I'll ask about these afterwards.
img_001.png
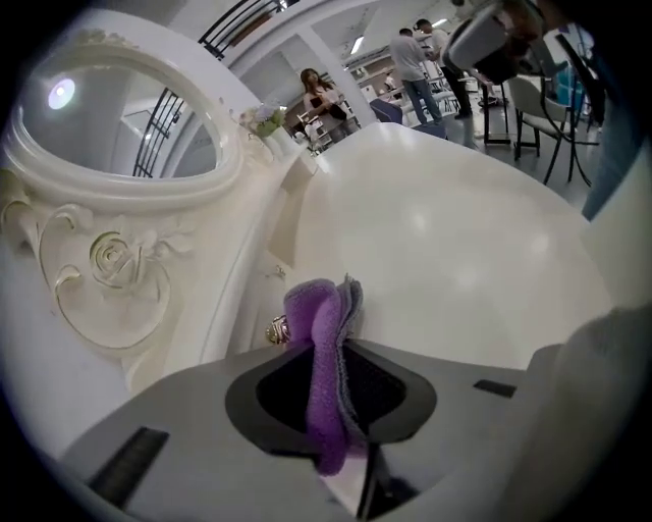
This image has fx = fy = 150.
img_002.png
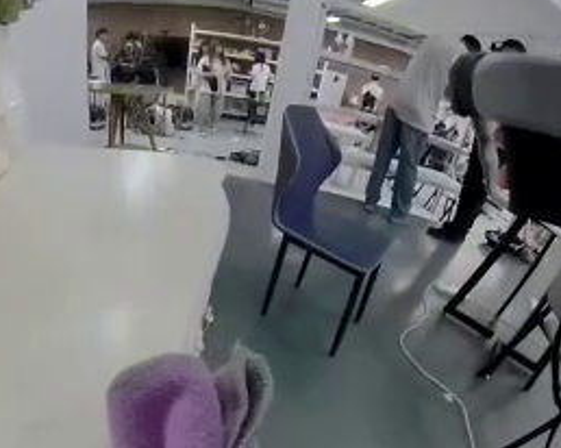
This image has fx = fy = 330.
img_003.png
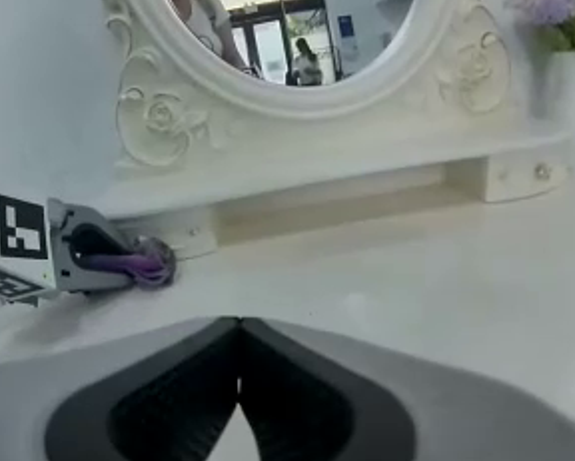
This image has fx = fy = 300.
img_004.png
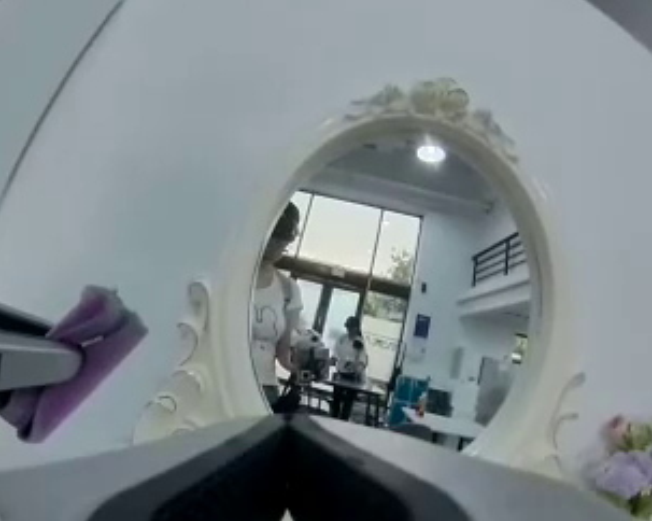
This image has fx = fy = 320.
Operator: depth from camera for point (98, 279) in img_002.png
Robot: 215 millimetres
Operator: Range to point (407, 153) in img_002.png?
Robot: 2836 millimetres
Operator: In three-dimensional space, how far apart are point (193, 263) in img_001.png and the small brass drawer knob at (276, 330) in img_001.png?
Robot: 164 millimetres
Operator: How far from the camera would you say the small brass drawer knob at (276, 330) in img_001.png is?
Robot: 104 millimetres
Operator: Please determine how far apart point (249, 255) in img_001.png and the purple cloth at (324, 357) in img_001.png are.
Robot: 91 millimetres
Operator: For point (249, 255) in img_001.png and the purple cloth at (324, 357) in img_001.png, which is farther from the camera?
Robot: point (249, 255) in img_001.png
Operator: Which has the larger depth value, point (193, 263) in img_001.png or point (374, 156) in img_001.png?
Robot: point (374, 156) in img_001.png
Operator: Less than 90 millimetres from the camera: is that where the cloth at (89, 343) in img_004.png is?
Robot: no
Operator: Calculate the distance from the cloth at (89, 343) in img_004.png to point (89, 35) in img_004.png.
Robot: 892 millimetres
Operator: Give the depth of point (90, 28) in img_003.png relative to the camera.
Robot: 349 millimetres
